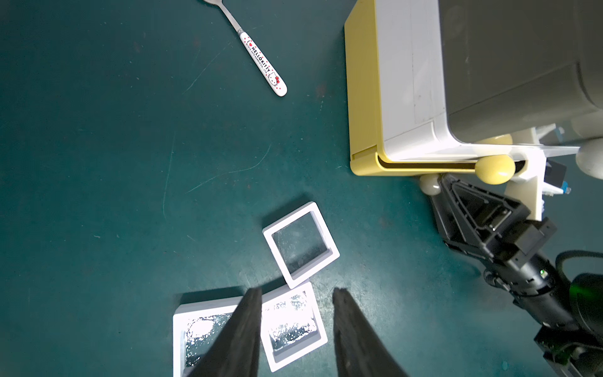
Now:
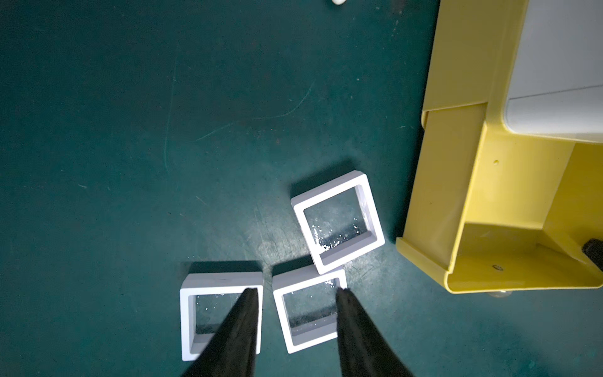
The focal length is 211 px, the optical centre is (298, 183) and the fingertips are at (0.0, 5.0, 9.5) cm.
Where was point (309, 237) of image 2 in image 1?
[279, 258]
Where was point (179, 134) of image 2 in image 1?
[174, 189]
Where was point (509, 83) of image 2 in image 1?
[382, 133]
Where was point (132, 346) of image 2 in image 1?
out of view
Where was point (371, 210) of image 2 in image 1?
[324, 230]
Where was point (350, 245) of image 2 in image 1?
[314, 261]
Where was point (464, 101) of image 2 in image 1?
[366, 145]
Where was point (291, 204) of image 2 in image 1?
[263, 233]
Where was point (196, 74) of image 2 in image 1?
[188, 147]
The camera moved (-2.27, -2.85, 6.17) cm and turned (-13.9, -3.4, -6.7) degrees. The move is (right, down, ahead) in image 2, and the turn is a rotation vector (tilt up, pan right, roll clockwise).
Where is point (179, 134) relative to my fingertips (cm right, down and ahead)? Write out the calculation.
Match in image 1: (174, 189)
Lens distortion: small, but non-square pixels can throw off triangulation
Estimated depth ≈ 16.8 cm
Right of the camera ≈ -9.5 cm
Down from the camera ≈ -3.6 cm
Offset = (right, down, depth) - fingertips = (-9.5, -3.6, 16.8) - (0.0, 5.0, 9.5) = (-9.5, -8.6, 7.3) cm
Between the fingers? no
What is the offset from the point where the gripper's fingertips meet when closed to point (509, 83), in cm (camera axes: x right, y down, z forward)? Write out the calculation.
Match in image 1: (382, 133)
Lens distortion: small
Without the rotation = (382, 133) rotated by (13.9, 3.4, 6.7) degrees = (414, 85)
Shift in x = 414 - 509 = -95 px
Pixels from centre = 414 - 298 = 116 px
Depth = (focal length * move right - pixels from centre * move ahead) / shift = (211 * (-2.27) - 116 * 6.17) / (-95) = (-478.97 - 715.72) / (-95) = -1194.69 / (-95) = 12.6 cm
Right of the camera ≈ 12.6 cm
Down from the camera ≈ -5.6 cm
Offset = (right, down, depth) - fingertips = (12.6, -5.6, 12.6) - (0.0, 5.0, 9.5) = (12.6, -10.6, 3.1) cm
Between the fingers? no
